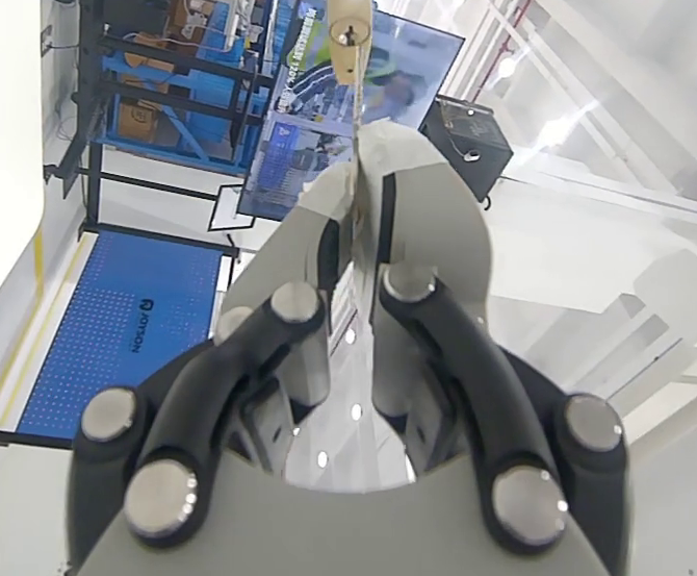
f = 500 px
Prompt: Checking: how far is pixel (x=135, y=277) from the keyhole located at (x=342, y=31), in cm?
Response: Around 333.1 centimetres.

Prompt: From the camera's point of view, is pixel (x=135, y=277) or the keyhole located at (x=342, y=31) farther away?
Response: Pixel (x=135, y=277).

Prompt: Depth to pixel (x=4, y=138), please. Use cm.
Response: Depth: 47.6 centimetres.

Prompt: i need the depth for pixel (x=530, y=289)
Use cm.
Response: Maybe 399.7 centimetres.

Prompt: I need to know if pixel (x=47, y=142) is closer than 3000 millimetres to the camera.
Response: yes

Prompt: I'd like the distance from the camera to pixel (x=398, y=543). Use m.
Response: About 0.071 metres from the camera.

